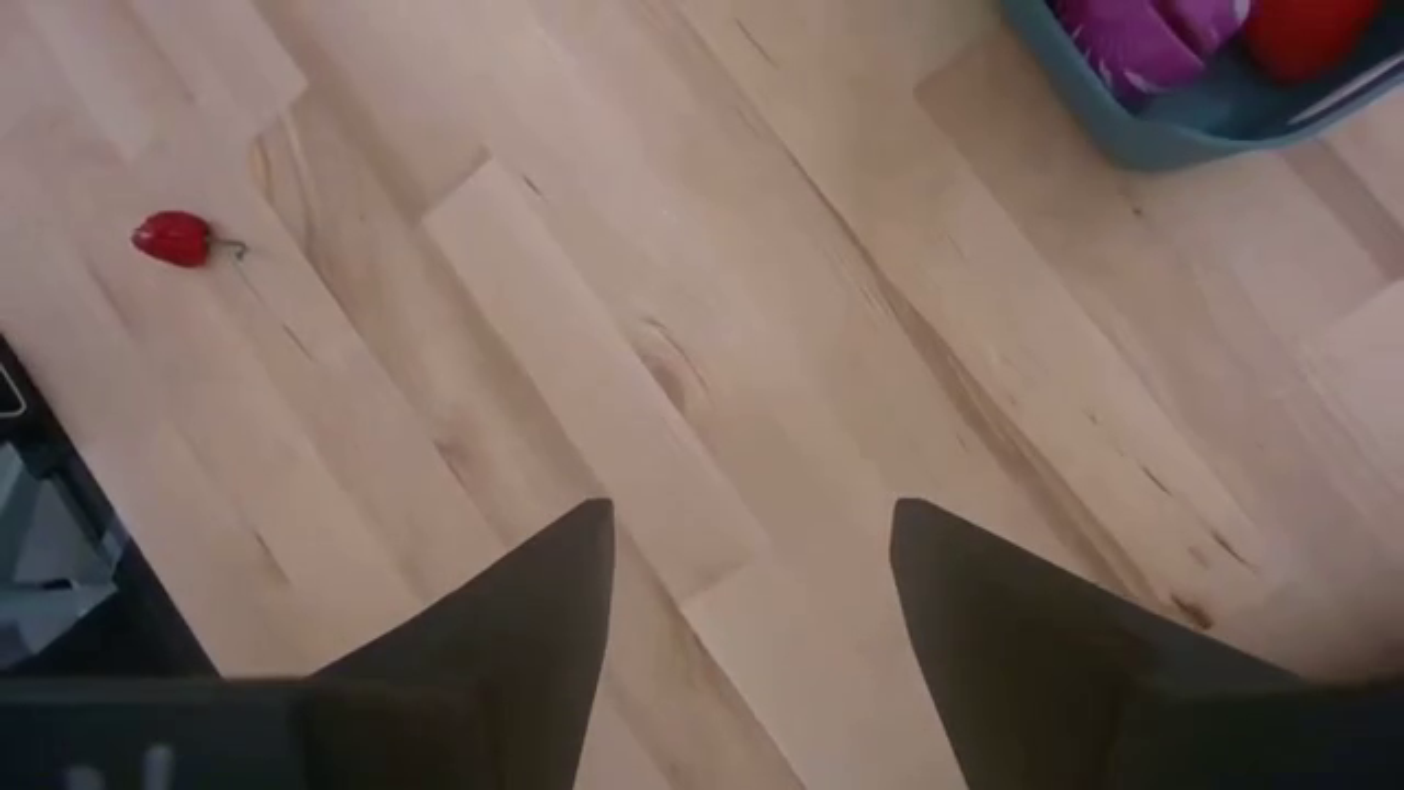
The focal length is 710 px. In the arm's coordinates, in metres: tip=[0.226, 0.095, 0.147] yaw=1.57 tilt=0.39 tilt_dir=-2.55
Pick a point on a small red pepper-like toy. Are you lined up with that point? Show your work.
Small red pepper-like toy: at (172, 238)
Spot straight below the gripper: (824, 435)
Offset right in the image ≈ -0.268 m
Offset up in the image ≈ 0.080 m
Image right, in the arm's axes = (cos(yaw), sin(yaw)) = (cos(1.57), sin(1.57)) = (0.001, 1.000)
Image up, in the arm's axes = (-sin(yaw), cos(yaw)) = (-1.000, 0.001)
Move = offset right * image right + offset up * image up = -0.268 * (0.001, 1.000) + 0.080 * (-1.000, 0.001) = (-0.080, -0.268) m
Target = tip + move = (0.226, 0.095) + (-0.080, -0.268) = (0.146, -0.173) m
Distance to move = sqrt((-0.080)^2 + (-0.268)^2) = 0.280 m
Lined up (within 0.02 m)? 0.280 >= 0.02, so no
